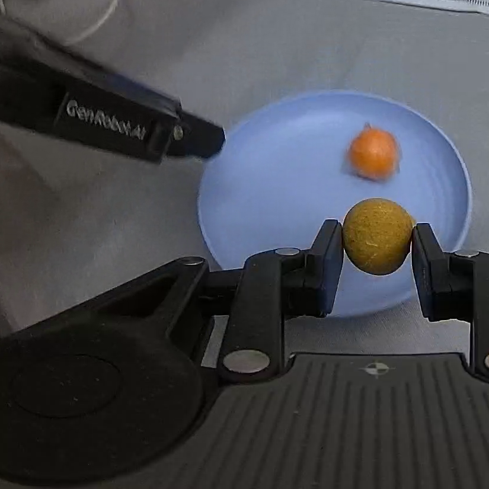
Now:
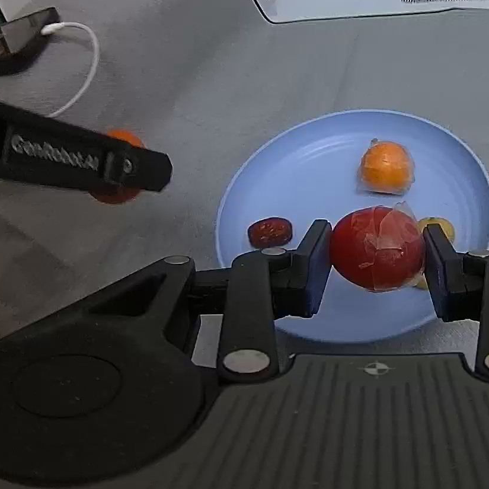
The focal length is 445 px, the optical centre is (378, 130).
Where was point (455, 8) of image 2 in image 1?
[476, 11]
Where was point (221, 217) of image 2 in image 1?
[207, 175]
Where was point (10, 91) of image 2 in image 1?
[29, 12]
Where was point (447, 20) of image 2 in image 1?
[466, 22]
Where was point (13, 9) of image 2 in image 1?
out of view
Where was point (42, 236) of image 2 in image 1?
[35, 155]
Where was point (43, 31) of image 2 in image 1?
out of view
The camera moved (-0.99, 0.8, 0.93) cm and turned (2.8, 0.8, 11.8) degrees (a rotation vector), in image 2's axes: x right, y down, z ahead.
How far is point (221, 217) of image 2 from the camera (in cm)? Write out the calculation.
Same point in image 1: (207, 175)
Lens distortion: too large to triangulate
Estimated depth ≈ 30.9 cm
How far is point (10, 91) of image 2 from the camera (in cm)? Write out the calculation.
Same point in image 1: (29, 12)
Lens distortion: too large to triangulate
Estimated depth ≈ 25.8 cm
